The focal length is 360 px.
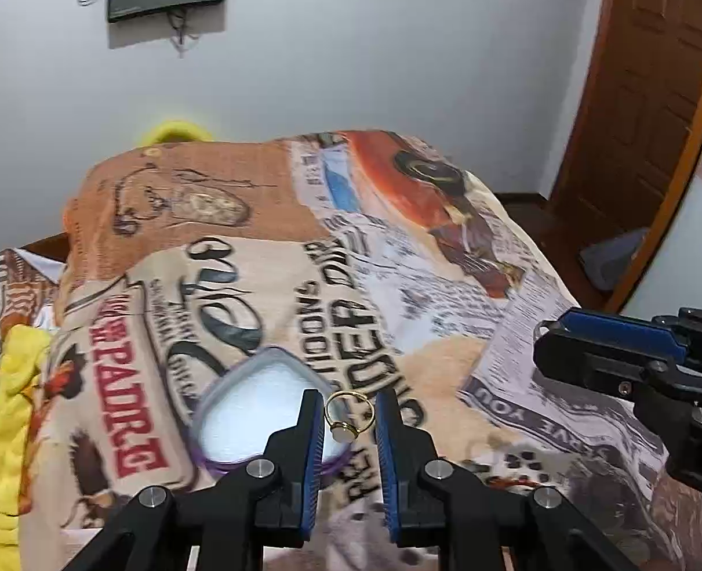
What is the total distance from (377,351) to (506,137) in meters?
1.838

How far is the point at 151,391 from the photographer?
22.8 cm

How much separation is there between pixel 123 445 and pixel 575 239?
219.8 cm

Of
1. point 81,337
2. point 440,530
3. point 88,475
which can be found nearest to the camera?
point 440,530

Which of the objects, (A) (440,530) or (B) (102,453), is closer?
(A) (440,530)

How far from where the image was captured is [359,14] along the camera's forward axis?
1.058 meters

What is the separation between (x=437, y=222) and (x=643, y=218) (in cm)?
155.4

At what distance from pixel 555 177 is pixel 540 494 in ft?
7.642

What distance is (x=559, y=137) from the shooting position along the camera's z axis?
1779mm

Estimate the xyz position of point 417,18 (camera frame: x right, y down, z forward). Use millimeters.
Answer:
(266, -1091, 1134)

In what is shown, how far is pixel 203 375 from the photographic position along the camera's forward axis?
250 mm

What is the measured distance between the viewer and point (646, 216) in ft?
4.359

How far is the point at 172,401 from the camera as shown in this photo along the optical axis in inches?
9.02

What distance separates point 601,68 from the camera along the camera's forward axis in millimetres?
1332

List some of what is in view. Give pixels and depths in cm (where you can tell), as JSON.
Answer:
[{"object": "wooden door", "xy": [653, 83]}, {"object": "heart-shaped box", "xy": [258, 408], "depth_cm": 21.9}, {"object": "printed blanket", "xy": [409, 297], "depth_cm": 34.9}, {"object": "gold ring", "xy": [348, 415]}]

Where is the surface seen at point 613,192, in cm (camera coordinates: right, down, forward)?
(141.8, -53.6, 150.9)

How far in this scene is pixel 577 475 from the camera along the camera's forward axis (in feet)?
0.592
